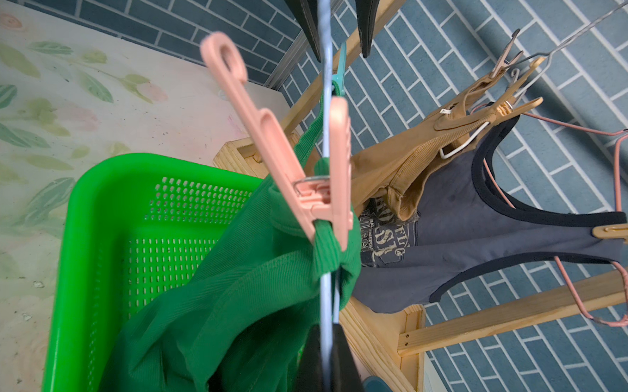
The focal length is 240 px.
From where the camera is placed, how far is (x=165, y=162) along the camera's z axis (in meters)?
0.27

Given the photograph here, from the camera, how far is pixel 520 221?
317 mm

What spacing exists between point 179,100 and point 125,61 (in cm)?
9.3

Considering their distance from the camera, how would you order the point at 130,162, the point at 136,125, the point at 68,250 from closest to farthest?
1. the point at 68,250
2. the point at 130,162
3. the point at 136,125

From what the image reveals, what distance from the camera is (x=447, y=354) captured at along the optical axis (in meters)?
0.61

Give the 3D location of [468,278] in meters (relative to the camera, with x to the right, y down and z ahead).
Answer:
(0.225, 0.112, 0.339)

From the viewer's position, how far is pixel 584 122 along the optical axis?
421mm

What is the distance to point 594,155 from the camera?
419mm

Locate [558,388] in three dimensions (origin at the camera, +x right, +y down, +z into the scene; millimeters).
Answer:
(527, 387, 491)

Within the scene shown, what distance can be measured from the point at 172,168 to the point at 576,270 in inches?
28.33

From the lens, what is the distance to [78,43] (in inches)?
14.92

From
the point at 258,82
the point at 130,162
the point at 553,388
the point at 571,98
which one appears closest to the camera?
the point at 130,162

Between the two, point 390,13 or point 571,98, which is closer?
point 390,13

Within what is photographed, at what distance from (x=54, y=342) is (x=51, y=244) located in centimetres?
14.5

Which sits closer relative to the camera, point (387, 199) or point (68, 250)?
point (68, 250)

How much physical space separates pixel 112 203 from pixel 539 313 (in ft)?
2.06

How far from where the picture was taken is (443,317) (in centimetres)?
60.3

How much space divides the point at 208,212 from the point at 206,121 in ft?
0.77

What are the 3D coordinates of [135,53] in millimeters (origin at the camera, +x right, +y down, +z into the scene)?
(-328, -245, 448)

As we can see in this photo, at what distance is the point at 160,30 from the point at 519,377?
42.31 inches

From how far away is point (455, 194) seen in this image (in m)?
0.41

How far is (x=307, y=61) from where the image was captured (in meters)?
0.73

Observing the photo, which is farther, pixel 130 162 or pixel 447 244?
pixel 447 244
